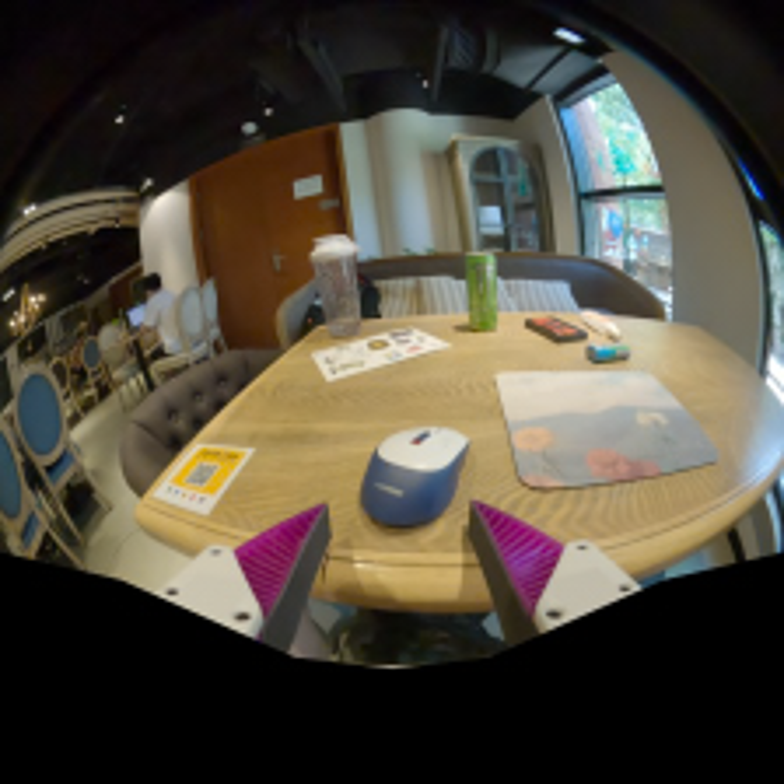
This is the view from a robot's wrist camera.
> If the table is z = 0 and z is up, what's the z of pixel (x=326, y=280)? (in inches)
About 5.0 inches
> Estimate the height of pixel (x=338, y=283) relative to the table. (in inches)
About 4.5 inches
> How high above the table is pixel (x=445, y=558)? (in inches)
About 0.0 inches
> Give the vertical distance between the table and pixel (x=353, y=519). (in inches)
About 0.0 inches
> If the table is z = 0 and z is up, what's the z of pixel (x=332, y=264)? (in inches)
About 6.1 inches
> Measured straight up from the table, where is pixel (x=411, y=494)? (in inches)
About 1.0 inches
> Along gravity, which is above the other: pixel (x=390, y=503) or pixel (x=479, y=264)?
Pixel (x=479, y=264)
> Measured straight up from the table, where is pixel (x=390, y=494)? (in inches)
About 1.0 inches
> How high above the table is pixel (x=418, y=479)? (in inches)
About 1.2 inches
